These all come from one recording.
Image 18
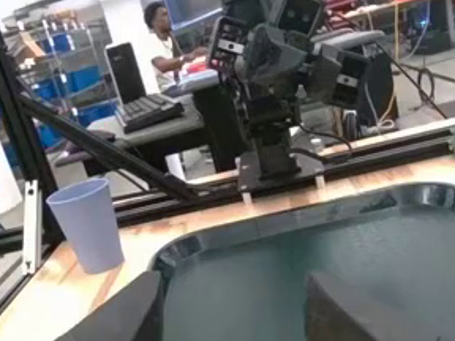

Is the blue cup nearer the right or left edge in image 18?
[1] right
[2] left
2
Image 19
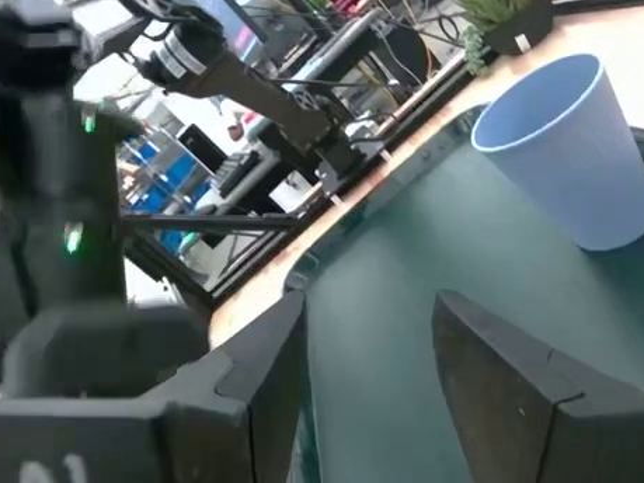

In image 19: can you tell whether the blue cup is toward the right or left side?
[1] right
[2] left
1
